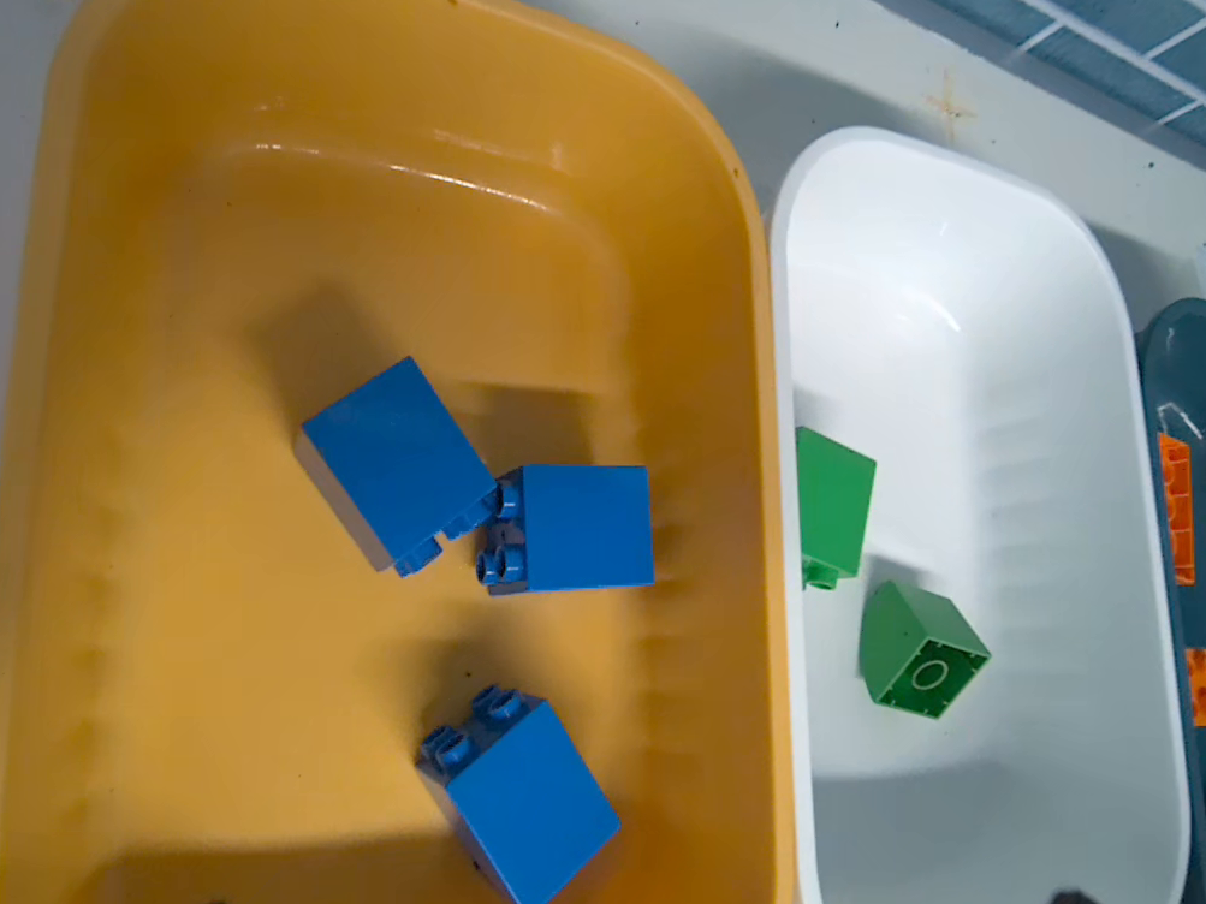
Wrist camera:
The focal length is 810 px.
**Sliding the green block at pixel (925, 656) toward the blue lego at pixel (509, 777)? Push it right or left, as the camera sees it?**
left

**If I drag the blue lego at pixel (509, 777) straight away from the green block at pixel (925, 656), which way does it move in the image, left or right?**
left

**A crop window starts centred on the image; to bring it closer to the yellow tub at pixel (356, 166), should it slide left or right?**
left

